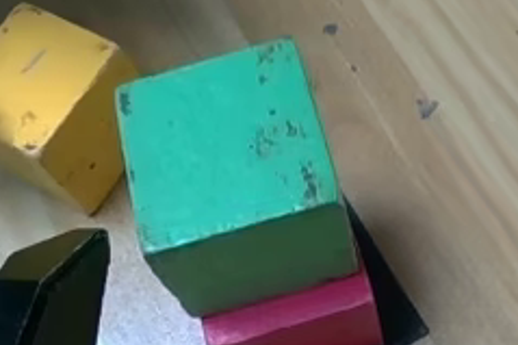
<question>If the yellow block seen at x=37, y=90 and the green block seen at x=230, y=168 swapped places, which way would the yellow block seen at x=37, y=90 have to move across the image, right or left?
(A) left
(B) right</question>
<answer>(B) right</answer>
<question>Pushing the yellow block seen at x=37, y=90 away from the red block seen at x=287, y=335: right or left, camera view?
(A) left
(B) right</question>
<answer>(A) left</answer>
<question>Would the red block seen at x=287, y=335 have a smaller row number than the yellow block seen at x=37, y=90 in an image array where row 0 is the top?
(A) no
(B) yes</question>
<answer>(A) no</answer>
